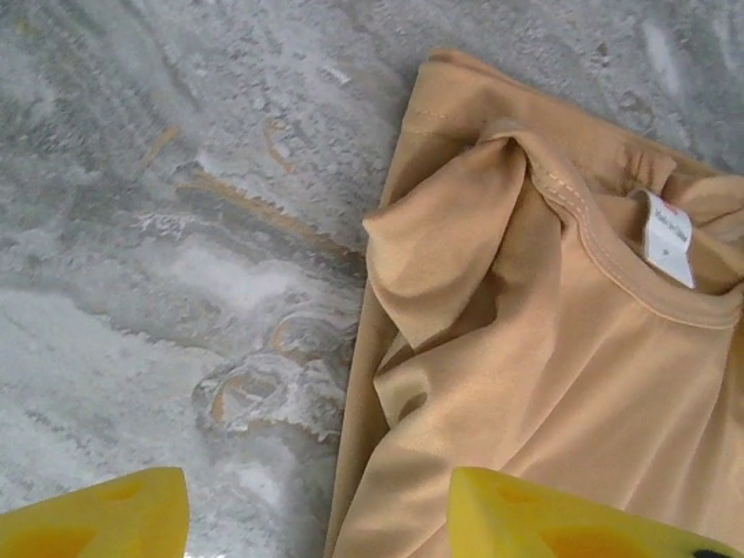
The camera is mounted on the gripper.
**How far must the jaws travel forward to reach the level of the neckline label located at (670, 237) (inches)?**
4.2 in

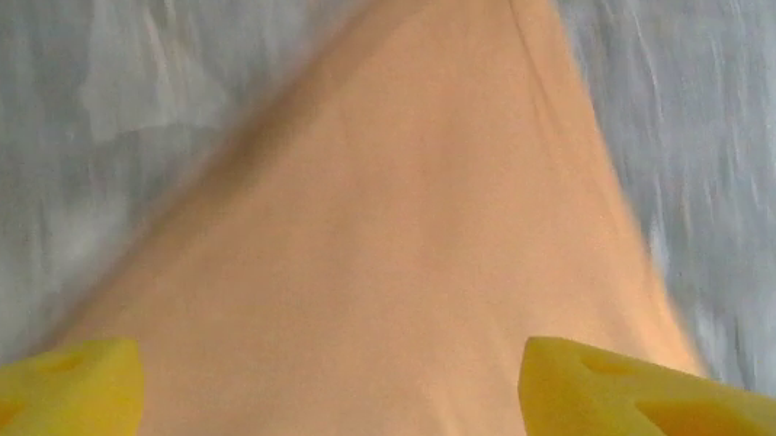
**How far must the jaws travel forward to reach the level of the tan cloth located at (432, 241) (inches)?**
2.6 in

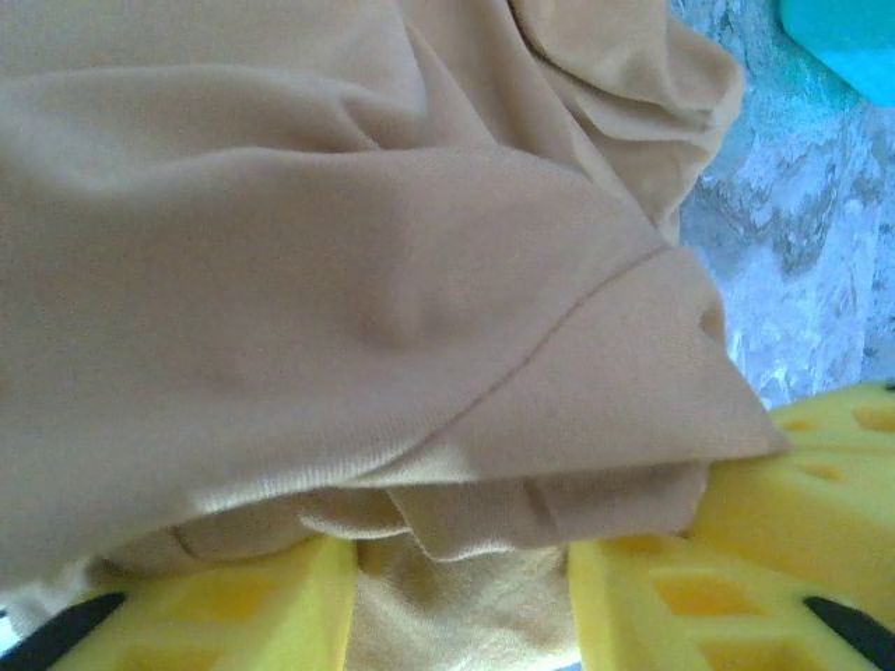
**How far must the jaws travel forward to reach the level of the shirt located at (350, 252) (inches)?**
0.2 in

